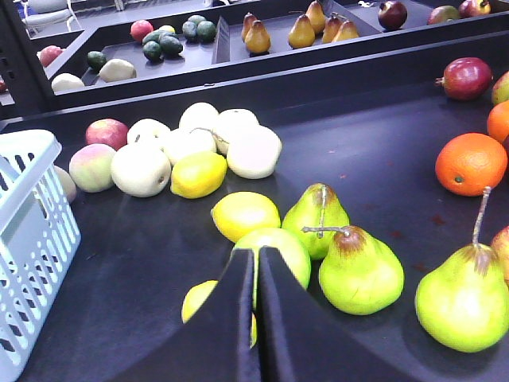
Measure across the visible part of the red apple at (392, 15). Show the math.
Physical span ≈ 8.0 cm
Edges: (378, 15), (406, 15)
Apparent span = 406 − 378 = 28 px
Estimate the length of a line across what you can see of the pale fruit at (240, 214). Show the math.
Physical span ≈ 7.6 cm
Edges: (215, 224), (273, 203)
Apparent span = √((273 − 215)² + (224 − 203)²) = 62 px
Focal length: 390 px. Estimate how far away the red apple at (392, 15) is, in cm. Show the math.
Distance = focal length × physical span ÷ apparent span = 390 × 8.0 ÷ 28 = 111.4 cm
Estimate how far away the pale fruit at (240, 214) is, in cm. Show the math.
Distance = focal length × physical span ÷ apparent span = 390 × 7.6 ÷ 62 = 47.8 cm
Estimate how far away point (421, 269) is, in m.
0.42
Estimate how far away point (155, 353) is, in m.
0.07
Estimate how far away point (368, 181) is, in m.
0.57
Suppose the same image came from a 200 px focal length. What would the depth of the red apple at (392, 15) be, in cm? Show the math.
Distance = focal length × physical span ÷ apparent span = 200 × 8.0 ÷ 28 = 57.1 cm
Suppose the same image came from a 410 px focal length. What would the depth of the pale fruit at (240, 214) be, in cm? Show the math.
Distance = focal length × physical span ÷ apparent span = 410 × 7.6 ÷ 62 = 50.3 cm
